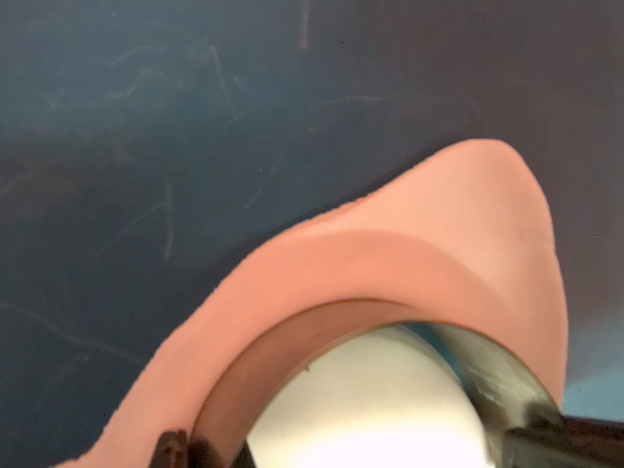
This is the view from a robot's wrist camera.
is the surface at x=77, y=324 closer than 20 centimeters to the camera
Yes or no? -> yes
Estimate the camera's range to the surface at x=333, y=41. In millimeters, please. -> 105 millimeters
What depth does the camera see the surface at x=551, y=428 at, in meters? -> 0.118 meters
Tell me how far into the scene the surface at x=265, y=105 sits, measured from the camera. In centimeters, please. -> 9.8 centimeters
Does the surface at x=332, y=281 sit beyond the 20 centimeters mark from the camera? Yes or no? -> no
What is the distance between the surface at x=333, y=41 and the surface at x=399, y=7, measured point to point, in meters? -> 0.020 meters
